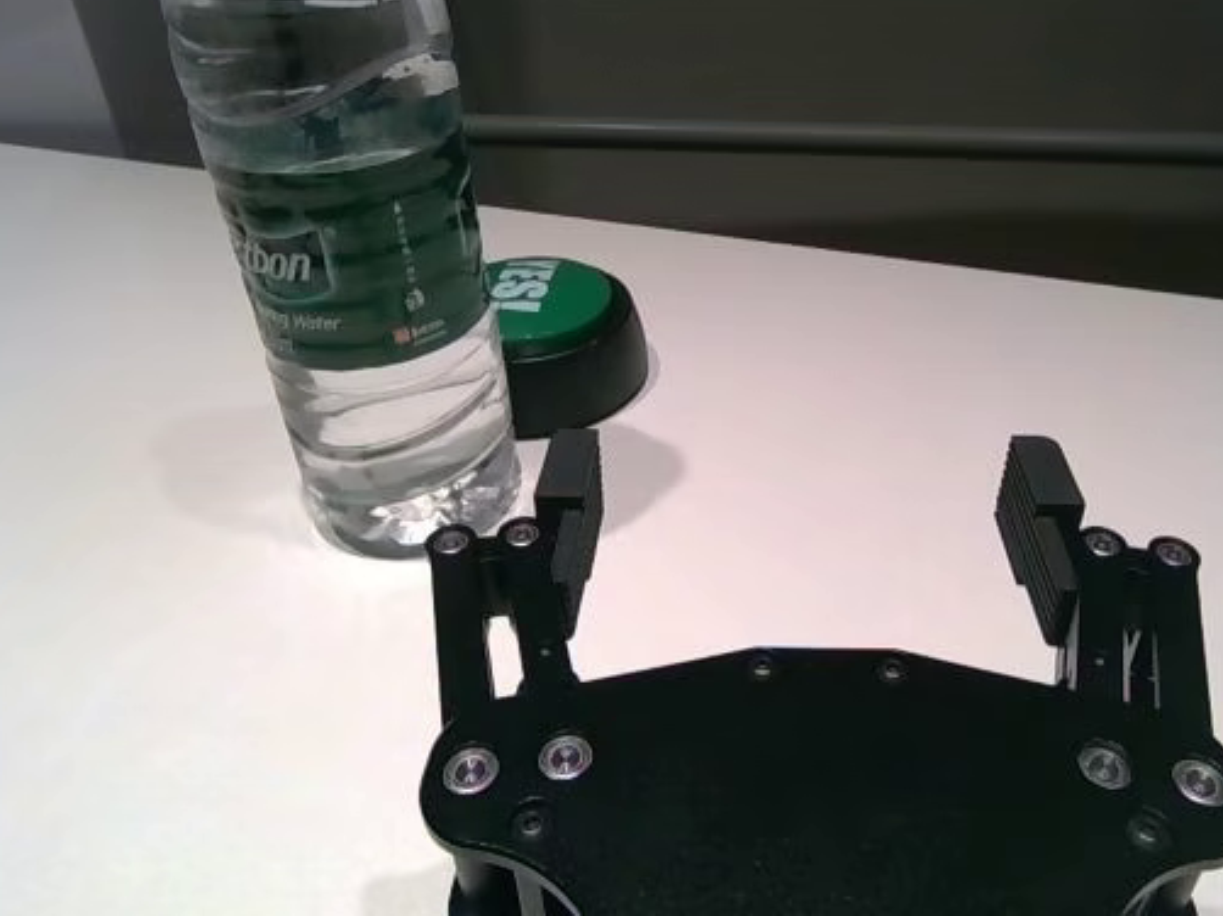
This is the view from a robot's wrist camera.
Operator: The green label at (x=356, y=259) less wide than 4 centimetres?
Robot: nope
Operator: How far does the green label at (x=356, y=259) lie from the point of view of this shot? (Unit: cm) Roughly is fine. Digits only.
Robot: 23
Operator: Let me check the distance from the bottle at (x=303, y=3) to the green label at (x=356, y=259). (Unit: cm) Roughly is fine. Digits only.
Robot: 6
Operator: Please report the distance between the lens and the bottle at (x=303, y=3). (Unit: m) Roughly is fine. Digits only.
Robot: 0.20
